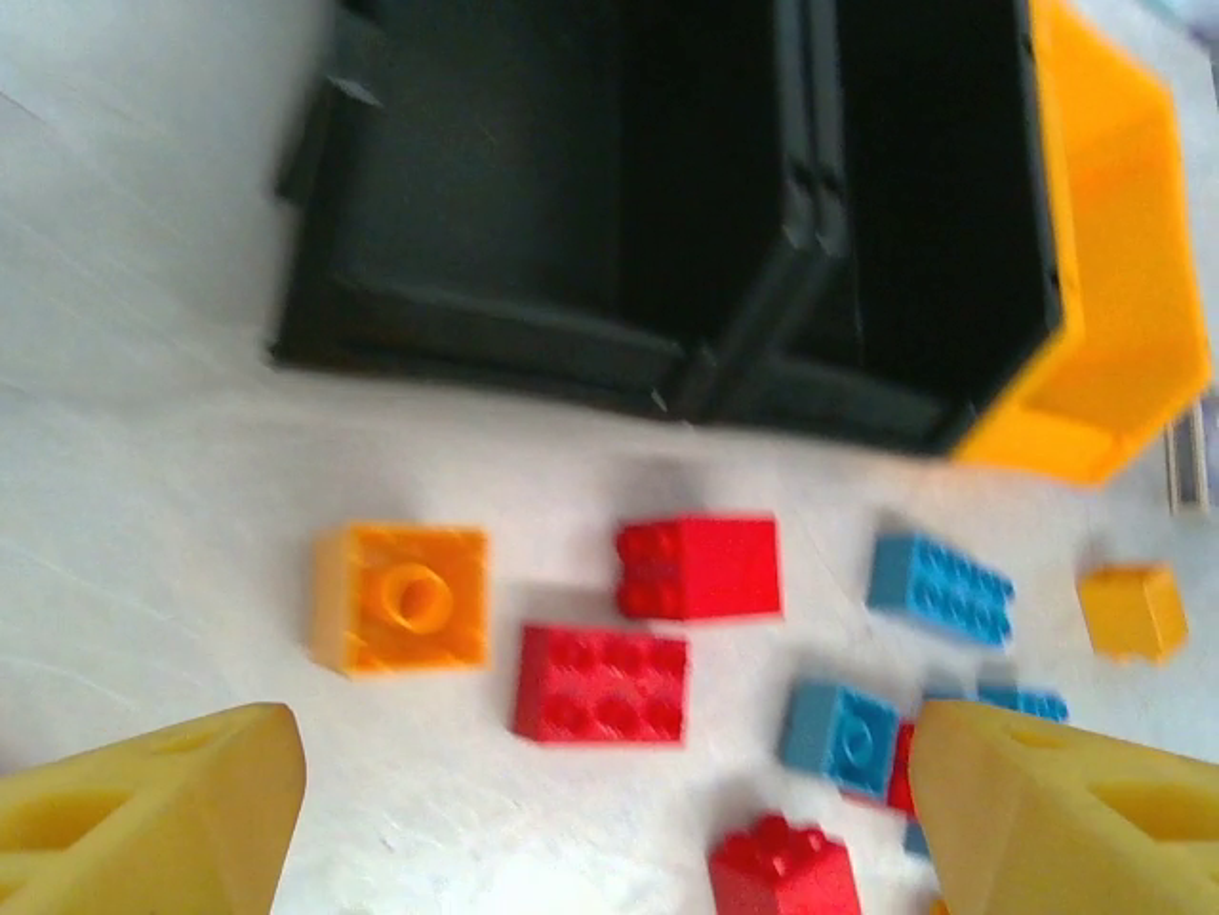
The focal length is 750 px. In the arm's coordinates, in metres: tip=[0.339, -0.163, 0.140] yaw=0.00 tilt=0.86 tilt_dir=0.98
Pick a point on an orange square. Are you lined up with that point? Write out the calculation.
Orange square: at (400, 589)
Going straight down, the gripper lands at: (346, 687)
Offset right in the image: about 0.000 m
Offset up in the image: about 0.023 m
Image right, in the arm's axes = (cos(yaw), sin(yaw)) = (cos(0.00), sin(0.00)) = (1.000, 0.000)
Image up, in the arm's axes = (-sin(yaw), cos(yaw)) = (0.000, 1.000)
Move = offset right * image right + offset up * image up = 0.000 * (1.000, 0.000) + 0.023 * (0.000, 1.000) = (0.000, 0.023) m
Goal = tip + move = (0.339, -0.163) + (0.000, 0.023) = (0.339, -0.140) m
Length of the move = sqrt(0.000^2 + 0.023^2) = 0.023 m
Lined up (within 0.02 m)? 0.023 >= 0.02, so no
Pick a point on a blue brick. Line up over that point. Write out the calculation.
Blue brick: at (840, 732)
Going straight down, the gripper lands at: (346, 687)
Offset right in the image: about 0.160 m
Offset up in the image: about -0.020 m
Image right, in the arm's axes = (cos(yaw), sin(yaw)) = (cos(0.00), sin(0.00)) = (1.000, 0.000)
Image up, in the arm's axes = (-sin(yaw), cos(yaw)) = (0.000, 1.000)
Move = offset right * image right + offset up * image up = 0.160 * (1.000, 0.000) + (-0.020) * (0.000, 1.000) = (0.160, -0.020) m
Goal = tip + move = (0.339, -0.163) + (0.160, -0.020) = (0.499, -0.183) m
Length of the move = sqrt(0.160^2 + (-0.020)^2) = 0.161 m
Lined up before the move (within 0.02 m)? 0.161 >= 0.02, so no
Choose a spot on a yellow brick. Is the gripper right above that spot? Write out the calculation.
Yellow brick: at (1132, 601)
Going straight down, the gripper lands at: (346, 687)
Offset right in the image: about 0.369 m
Offset up in the image: about 0.026 m
Image right, in the arm's axes = (cos(yaw), sin(yaw)) = (cos(0.00), sin(0.00)) = (1.000, 0.000)
Image up, in the arm's axes = (-sin(yaw), cos(yaw)) = (0.000, 1.000)
Move = offset right * image right + offset up * image up = 0.369 * (1.000, 0.000) + 0.026 * (0.000, 1.000) = (0.369, 0.026) m
Goal = tip + move = (0.339, -0.163) + (0.369, 0.026) = (0.708, -0.137) m
Length of the move = sqrt(0.369^2 + 0.026^2) = 0.370 m
Lined up (within 0.02 m)? 0.370 >= 0.02, so no
